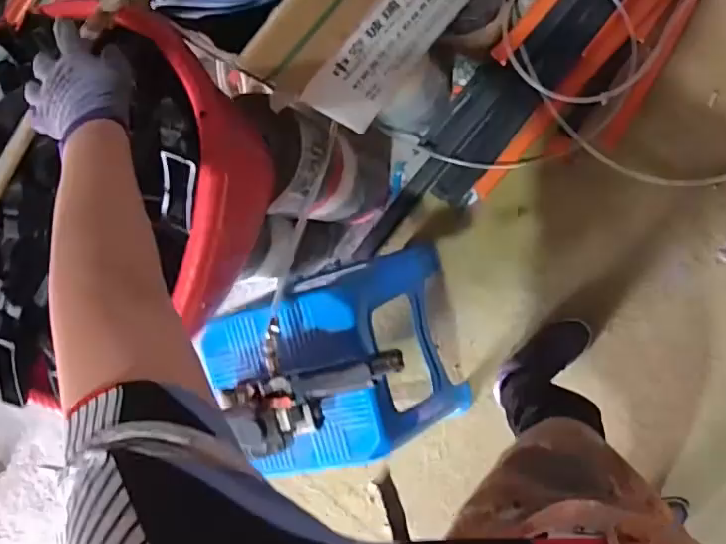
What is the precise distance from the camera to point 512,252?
1.267m

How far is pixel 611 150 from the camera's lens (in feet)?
3.835

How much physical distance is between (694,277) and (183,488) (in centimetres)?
120.3

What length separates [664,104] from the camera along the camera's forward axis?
1.124m

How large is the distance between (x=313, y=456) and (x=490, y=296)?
0.562 m

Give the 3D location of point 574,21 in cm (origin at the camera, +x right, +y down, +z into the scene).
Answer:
(42.4, -53.2, 114.4)

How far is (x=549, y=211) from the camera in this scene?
123.5 cm

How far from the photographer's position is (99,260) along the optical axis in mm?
313

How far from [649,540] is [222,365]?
78.3 cm

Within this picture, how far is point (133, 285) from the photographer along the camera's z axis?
30.4cm

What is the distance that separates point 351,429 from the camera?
0.885 m

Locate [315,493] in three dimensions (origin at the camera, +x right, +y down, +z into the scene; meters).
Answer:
(-0.120, 0.531, 1.409)

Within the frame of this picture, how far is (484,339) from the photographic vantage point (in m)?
1.295

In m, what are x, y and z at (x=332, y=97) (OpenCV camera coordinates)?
(-0.041, -0.226, 0.771)

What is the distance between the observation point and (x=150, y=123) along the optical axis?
0.613 m
